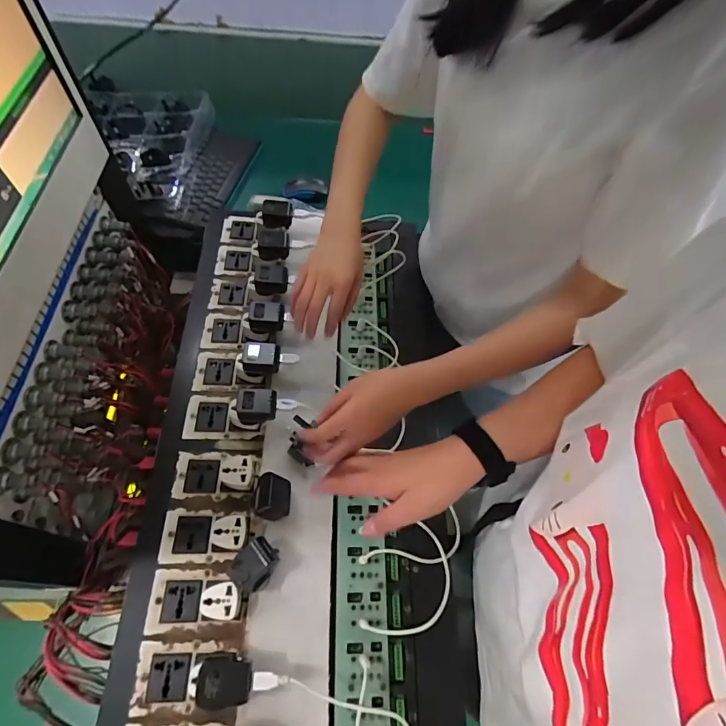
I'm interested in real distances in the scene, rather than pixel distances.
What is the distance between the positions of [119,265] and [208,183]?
0.287 metres

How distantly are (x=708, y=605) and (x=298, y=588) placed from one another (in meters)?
0.415

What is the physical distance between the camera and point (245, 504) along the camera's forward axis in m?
0.541

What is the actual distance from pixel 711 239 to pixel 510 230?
20.6 cm

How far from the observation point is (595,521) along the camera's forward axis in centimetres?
26.4

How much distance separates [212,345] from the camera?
64.0cm

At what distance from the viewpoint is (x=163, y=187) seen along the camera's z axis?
0.841 metres

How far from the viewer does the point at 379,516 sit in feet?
1.252

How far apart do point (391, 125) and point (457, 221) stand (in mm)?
213

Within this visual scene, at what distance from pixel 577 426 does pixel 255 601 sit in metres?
0.396

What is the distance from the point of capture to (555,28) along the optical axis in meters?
0.341

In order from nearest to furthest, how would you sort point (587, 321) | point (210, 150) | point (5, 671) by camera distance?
point (587, 321), point (210, 150), point (5, 671)

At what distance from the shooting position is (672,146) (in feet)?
1.064

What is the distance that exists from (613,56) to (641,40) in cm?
1.9

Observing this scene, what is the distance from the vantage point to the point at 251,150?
95.1cm

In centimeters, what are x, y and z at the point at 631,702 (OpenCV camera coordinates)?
(12.6, 16.0, 20.0)

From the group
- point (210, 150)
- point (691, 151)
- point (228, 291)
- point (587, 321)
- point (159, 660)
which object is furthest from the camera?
point (210, 150)

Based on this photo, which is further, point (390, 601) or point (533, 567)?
point (390, 601)

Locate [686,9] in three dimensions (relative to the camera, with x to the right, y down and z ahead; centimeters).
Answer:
(22.0, -24.1, 28.9)

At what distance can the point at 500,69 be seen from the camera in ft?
1.266

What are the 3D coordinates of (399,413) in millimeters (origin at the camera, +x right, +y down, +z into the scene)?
(38, 53, 445)

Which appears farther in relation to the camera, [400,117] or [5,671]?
[5,671]

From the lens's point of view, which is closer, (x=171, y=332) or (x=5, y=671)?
(x=171, y=332)
